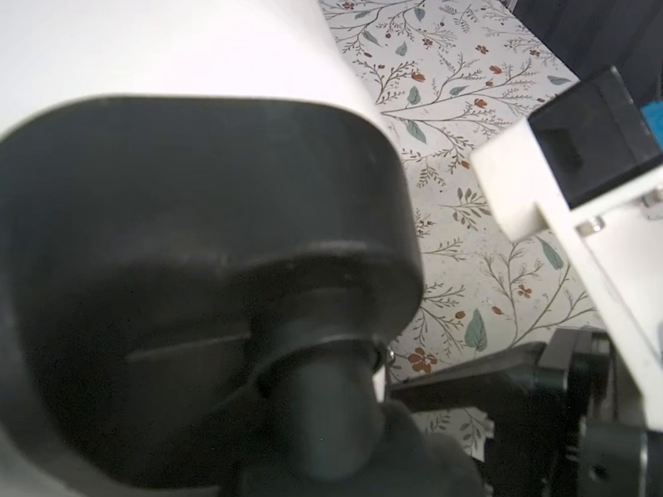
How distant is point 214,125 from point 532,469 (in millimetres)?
125

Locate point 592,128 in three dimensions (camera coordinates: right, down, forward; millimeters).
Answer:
(74, -31, 118)

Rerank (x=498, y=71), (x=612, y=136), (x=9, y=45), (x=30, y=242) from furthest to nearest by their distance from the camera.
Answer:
(x=498, y=71), (x=612, y=136), (x=9, y=45), (x=30, y=242)

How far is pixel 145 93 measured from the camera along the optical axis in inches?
3.06

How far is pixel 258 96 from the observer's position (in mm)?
81

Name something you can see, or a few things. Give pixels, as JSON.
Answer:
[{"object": "black wheel housing", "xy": [174, 290]}]

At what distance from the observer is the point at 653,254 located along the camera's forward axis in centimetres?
11.9

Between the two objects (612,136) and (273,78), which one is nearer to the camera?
(273,78)

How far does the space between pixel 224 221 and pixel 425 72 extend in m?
0.477

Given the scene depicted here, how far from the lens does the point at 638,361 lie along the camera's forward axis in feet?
0.344

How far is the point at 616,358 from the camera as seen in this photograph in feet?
0.409

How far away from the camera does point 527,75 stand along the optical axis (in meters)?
0.517

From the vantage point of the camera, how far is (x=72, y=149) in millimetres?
68

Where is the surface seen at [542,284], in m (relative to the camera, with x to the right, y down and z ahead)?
(0.173, 0.028, 0.334)

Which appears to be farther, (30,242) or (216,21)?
(216,21)

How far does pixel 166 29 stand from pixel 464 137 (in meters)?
0.387

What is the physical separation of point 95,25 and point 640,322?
0.151m

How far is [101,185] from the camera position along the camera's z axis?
66mm
